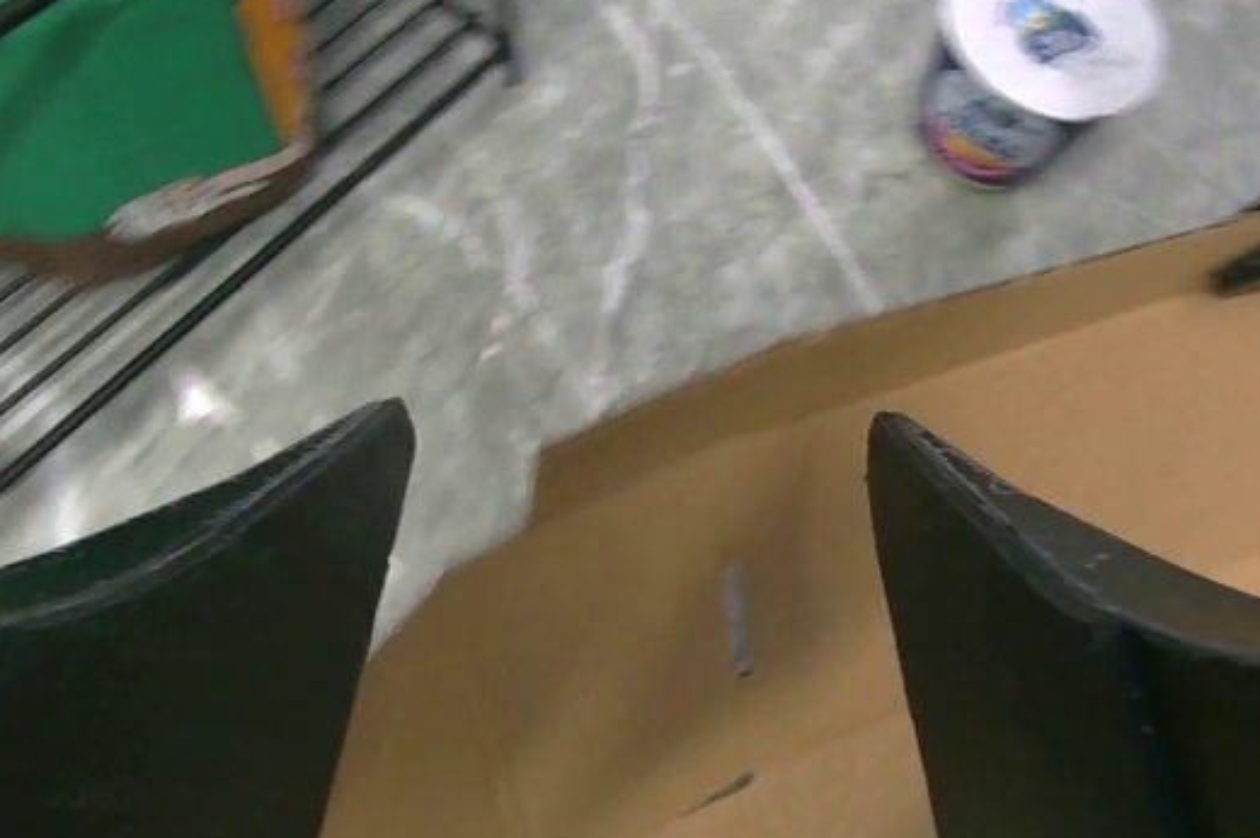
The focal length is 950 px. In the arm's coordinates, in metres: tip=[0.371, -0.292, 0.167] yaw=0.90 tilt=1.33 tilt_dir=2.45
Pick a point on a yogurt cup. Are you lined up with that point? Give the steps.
Yogurt cup: pixel (1050, 47)
Where the gripper would land if lowered straight down: (608, 591)
Error right in the picture ≈ 0.132 m
Error up in the picture ≈ 0.161 m
Picture right, in the arm's axes = (cos(yaw), sin(yaw)) = (cos(0.90), sin(0.90)) = (0.622, 0.783)
Picture up, in the arm's axes = (-sin(yaw), cos(yaw)) = (-0.783, 0.622)
Move = error right · picture right + error up · picture up = 0.132 · (0.622, 0.783) + 0.161 · (-0.783, 0.622) = (-0.044, 0.203) m
Target = tip + move = (0.371, -0.292) + (-0.044, 0.203) = (0.327, -0.089) m
Distance to move = √((-0.044)² + 0.203²) = 0.208 m
Lined up (within 0.02 m)? 0.208 ≥ 0.02, so no
